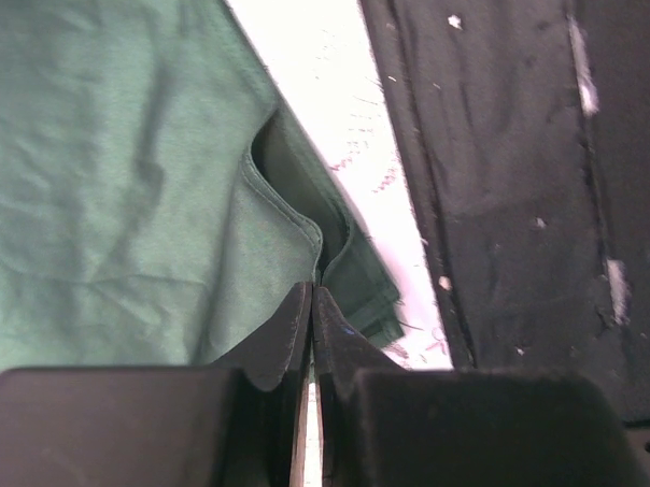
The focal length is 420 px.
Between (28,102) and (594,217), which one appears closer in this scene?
(594,217)

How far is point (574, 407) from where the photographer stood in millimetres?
32

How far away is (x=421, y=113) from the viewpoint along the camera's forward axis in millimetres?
177

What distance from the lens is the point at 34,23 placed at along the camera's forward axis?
0.190 metres

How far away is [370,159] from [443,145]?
31 mm

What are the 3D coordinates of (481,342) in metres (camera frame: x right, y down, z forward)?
(0.072, 0.046, 0.196)

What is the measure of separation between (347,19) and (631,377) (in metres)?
0.198

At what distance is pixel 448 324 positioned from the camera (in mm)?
196

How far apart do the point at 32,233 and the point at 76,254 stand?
0.027m

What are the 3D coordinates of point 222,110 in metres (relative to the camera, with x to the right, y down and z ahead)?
(-0.046, -0.059, 0.186)

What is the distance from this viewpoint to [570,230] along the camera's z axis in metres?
0.178

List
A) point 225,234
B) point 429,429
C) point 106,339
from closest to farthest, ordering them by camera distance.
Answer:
point 429,429, point 225,234, point 106,339

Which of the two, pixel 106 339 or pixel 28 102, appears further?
pixel 106 339

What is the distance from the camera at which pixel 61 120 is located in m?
0.201

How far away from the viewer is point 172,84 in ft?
0.613

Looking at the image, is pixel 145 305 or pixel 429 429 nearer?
pixel 429 429

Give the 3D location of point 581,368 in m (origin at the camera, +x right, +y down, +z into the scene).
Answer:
(0.116, 0.056, 0.191)

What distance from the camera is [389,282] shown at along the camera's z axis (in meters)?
0.191

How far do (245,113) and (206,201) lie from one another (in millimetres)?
45

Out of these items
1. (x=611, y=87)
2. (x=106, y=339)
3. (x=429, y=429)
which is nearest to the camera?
(x=429, y=429)

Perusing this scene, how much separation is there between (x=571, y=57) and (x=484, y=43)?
3.3cm

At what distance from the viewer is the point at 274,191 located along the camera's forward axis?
189 mm

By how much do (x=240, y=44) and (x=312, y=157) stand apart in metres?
0.056
